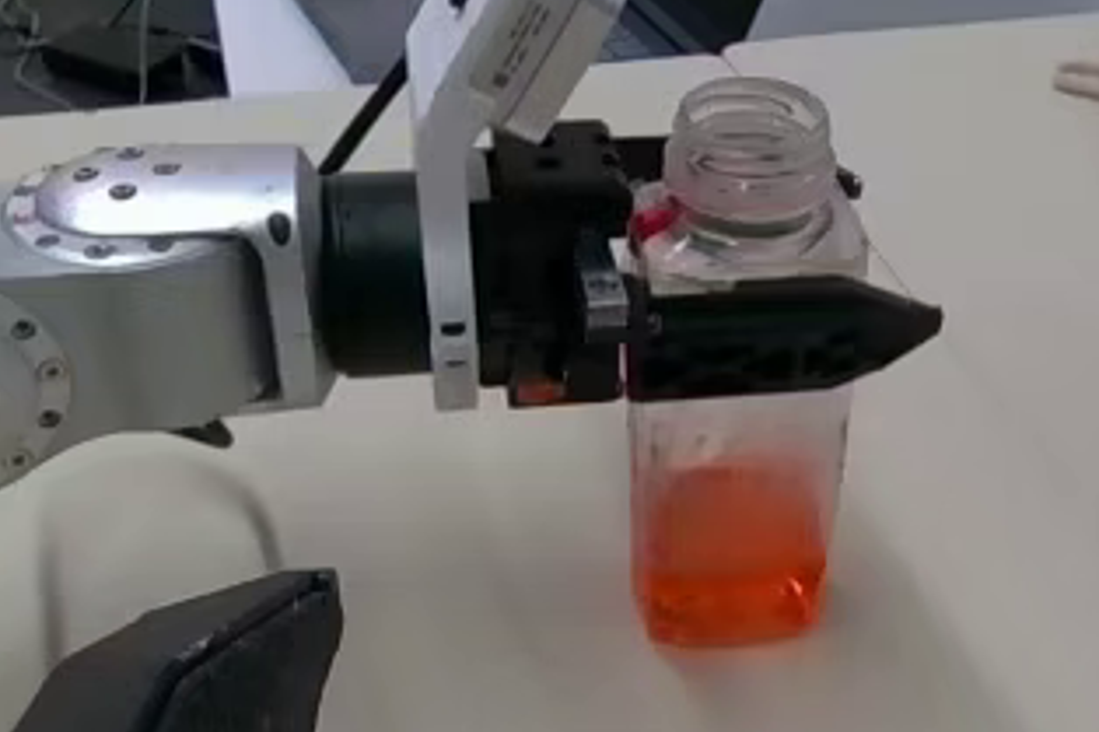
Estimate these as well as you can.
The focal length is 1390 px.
The width across the little orange-red drink at pixel <726, 565> works out to 5.1 centimetres.
In camera coordinates, the little orange-red drink at pixel <726, 565> has a depth of 37.0 centimetres.
The uncapped bottle at pixel <743, 415> lies at a distance from the little orange-red drink at pixel <726, 565> of about 5.3 centimetres.
From the look of it, the uncapped bottle at pixel <743, 415> is 33.3 centimetres from the camera.
